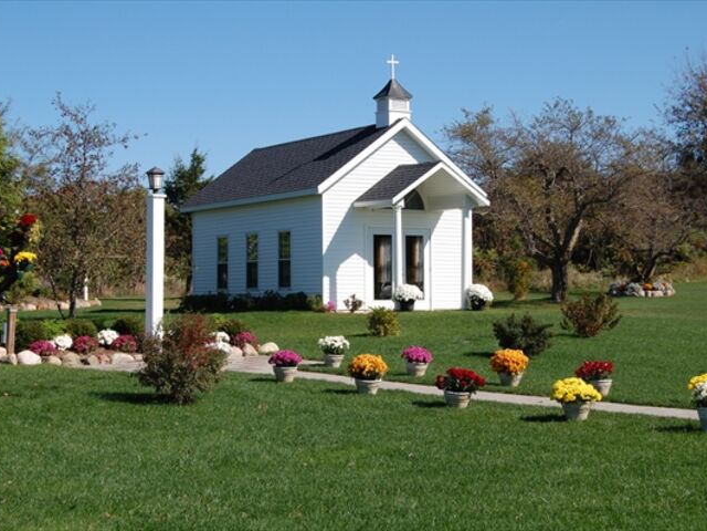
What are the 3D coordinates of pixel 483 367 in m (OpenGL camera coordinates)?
(2.40, -1.89, -19.92)

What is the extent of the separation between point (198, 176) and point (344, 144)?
75.3 feet

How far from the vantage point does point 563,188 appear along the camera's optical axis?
125 feet

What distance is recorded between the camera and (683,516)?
8.76 metres

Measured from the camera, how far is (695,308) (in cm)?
3477

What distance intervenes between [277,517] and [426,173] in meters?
23.0

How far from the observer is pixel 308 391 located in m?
16.5

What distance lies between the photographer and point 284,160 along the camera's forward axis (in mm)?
36302

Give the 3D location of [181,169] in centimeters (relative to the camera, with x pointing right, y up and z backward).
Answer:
(-887, 494, -5562)

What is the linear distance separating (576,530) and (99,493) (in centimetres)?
418

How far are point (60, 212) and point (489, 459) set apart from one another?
18253mm

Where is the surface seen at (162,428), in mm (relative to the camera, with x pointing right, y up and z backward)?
(-2307, -1973, -13036)

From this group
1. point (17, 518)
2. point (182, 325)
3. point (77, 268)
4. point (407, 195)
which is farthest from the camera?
point (407, 195)

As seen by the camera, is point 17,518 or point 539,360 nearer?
point 17,518

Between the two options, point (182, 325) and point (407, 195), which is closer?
point (182, 325)

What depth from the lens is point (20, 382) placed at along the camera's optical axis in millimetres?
16820

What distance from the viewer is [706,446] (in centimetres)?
1176

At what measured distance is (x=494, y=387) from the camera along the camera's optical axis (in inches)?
682

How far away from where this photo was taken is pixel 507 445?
12.0 meters

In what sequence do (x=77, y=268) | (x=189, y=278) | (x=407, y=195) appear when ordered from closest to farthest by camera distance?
(x=77, y=268), (x=407, y=195), (x=189, y=278)

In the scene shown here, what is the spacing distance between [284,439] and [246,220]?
75.7ft

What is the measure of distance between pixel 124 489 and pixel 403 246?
76.9 ft

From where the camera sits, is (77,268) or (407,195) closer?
(77,268)
